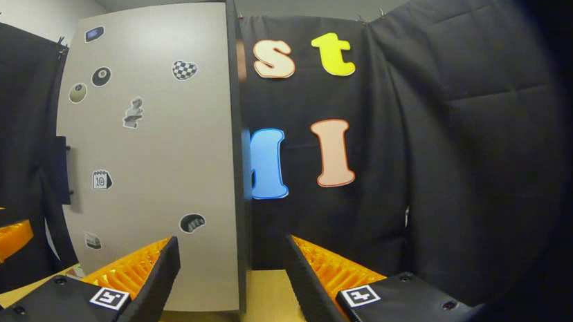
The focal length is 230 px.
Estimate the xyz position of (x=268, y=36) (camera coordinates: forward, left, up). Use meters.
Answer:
(0.914, 0.052, 0.676)

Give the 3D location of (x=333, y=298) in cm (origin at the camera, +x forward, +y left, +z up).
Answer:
(8.1, -2.6, -6.9)

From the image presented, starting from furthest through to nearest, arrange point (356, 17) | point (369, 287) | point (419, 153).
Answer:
point (356, 17), point (419, 153), point (369, 287)

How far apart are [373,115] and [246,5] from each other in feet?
3.82

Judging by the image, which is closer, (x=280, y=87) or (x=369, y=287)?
(x=369, y=287)

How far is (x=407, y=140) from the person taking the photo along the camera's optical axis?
2.706ft

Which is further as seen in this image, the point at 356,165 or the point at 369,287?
the point at 356,165

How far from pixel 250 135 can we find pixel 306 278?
0.80 metres

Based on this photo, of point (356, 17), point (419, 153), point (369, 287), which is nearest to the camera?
point (369, 287)

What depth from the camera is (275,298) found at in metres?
0.61

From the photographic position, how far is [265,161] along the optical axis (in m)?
0.87

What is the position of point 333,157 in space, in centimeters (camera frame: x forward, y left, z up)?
(92.3, -20.2, 1.6)

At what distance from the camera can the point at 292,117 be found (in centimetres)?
90.5

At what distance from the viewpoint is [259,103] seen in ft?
2.89

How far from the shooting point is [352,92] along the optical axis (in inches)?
37.00

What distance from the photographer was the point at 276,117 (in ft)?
2.93

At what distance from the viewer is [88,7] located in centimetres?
85.3

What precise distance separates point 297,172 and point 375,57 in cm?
74.9

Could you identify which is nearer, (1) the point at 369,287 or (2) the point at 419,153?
(1) the point at 369,287

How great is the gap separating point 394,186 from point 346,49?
29.76 inches

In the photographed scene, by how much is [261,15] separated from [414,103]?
2.930 feet

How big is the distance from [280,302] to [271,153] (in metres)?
0.63

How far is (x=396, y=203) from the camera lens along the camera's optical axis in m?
0.87
